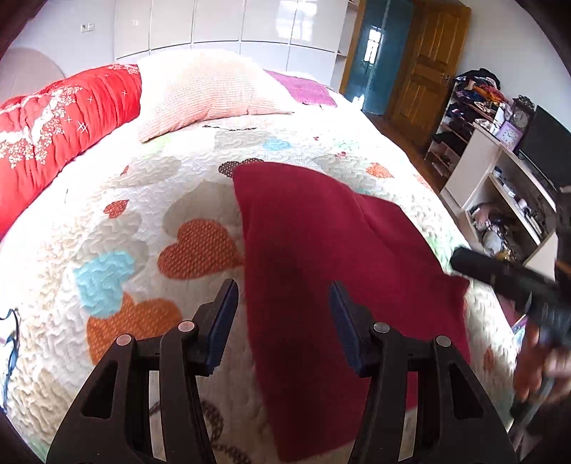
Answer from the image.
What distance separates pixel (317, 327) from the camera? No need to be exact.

6 in

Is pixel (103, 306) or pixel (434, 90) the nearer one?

Pixel (103, 306)

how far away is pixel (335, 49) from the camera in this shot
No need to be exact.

57 in

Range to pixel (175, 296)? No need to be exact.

8 in

